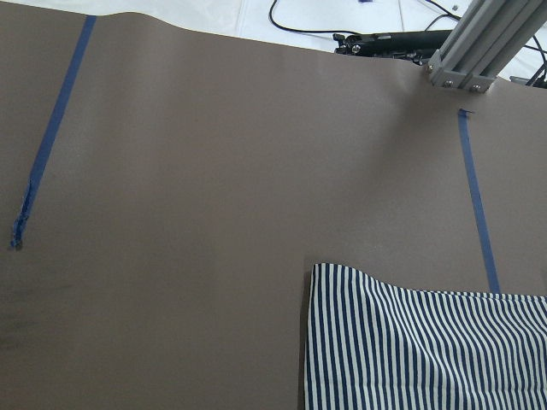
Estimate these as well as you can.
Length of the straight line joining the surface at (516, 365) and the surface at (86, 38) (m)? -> ~0.488 metres
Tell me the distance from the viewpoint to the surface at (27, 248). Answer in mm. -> ~301 millimetres
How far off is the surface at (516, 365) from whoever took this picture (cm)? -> ~31.5 centimetres
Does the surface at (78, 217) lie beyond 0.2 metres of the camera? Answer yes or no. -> Yes
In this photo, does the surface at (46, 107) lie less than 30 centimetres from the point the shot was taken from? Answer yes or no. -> No
